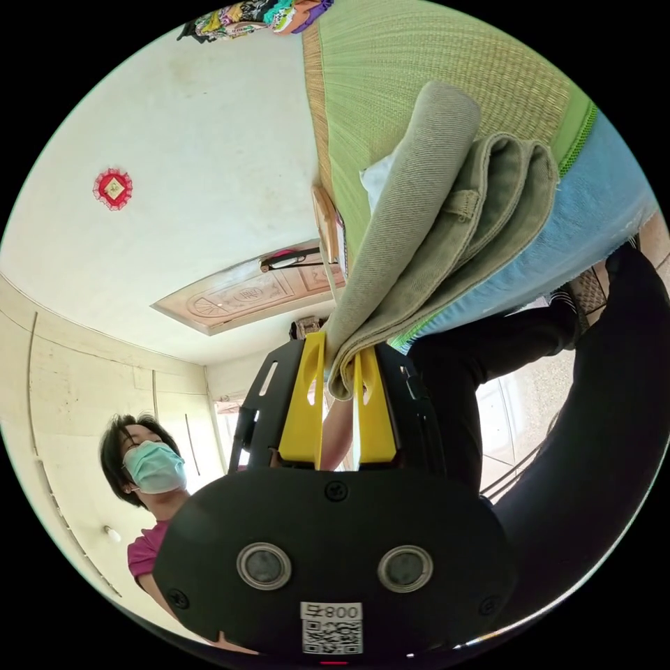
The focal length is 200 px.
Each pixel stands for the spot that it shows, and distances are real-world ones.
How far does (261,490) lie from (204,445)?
447.6 cm

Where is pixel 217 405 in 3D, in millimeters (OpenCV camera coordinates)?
(-2564, 1329, 3564)

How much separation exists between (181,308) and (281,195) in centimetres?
170.7

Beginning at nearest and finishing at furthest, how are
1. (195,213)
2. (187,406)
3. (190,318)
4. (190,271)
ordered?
(195,213) → (190,271) → (190,318) → (187,406)

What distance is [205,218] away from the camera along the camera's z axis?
924 millimetres

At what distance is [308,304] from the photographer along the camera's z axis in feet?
8.142

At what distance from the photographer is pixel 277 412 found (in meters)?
0.070

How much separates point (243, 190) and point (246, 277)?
3.064ft

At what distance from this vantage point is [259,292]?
6.689 feet

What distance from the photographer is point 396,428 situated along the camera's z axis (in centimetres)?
6.7

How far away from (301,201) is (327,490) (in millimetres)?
1405

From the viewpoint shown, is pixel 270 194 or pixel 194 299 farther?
pixel 194 299

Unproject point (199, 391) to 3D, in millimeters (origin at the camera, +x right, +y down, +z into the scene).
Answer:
(-2867, 993, 3370)

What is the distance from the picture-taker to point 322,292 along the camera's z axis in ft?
8.057

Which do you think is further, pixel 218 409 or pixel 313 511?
pixel 218 409

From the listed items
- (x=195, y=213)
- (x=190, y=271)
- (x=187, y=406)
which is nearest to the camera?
(x=195, y=213)

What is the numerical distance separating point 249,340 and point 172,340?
1.265 metres

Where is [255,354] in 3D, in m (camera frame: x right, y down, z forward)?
(-1.655, 0.228, 3.705)

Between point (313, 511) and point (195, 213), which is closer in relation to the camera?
point (313, 511)

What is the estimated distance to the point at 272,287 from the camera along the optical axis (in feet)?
6.604

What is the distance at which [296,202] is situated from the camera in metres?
1.055

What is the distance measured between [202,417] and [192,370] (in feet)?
3.223

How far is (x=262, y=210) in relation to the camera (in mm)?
1043
